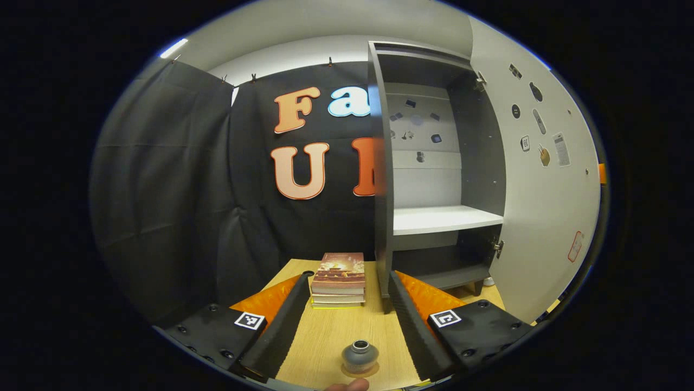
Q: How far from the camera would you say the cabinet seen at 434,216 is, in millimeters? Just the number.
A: 456
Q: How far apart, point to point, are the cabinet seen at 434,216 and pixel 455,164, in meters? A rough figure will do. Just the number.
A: 0.33
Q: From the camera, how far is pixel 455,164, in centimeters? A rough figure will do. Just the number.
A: 60
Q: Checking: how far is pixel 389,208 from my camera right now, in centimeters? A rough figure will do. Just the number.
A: 36
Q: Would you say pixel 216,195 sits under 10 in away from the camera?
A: no
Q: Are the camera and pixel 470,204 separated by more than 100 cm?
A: no
